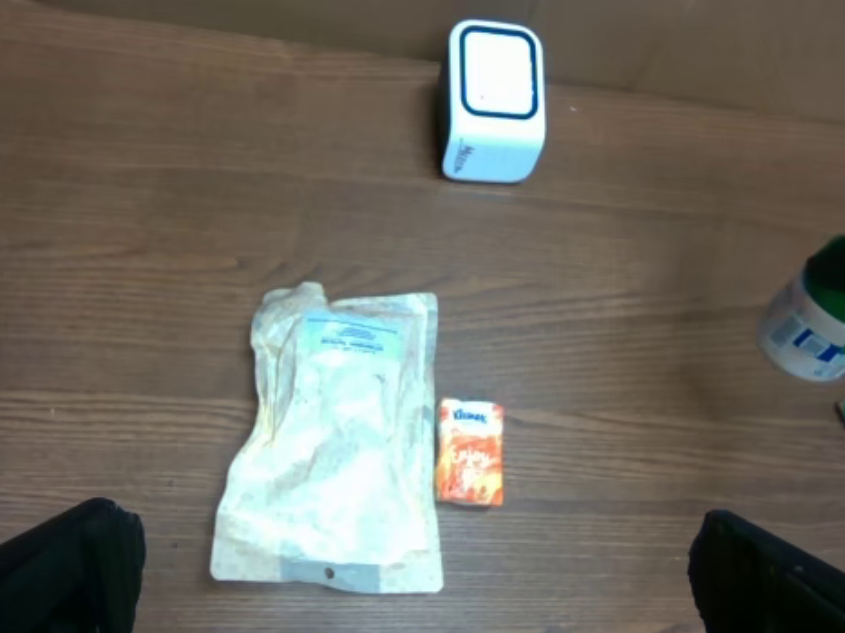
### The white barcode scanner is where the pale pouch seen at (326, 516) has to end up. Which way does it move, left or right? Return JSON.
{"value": "right"}

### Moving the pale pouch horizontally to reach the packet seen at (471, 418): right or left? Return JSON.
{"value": "right"}

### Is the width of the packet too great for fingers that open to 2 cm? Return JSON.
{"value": true}

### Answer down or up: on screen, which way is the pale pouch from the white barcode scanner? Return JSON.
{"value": "down"}

